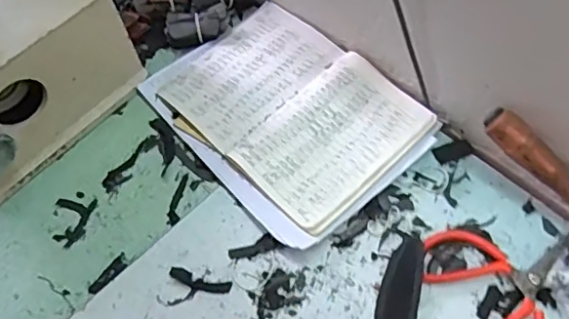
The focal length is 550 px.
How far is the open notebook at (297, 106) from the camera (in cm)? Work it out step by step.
Edge pixels: (220, 39), (376, 182)
True size ≈ 25.3 cm
Size in the image = √((376 - 220)² + (182 - 39)²) = 212 px
Depth = focal length × true size / size in the image = 550 × 25.3 / 212 = 65.6 cm
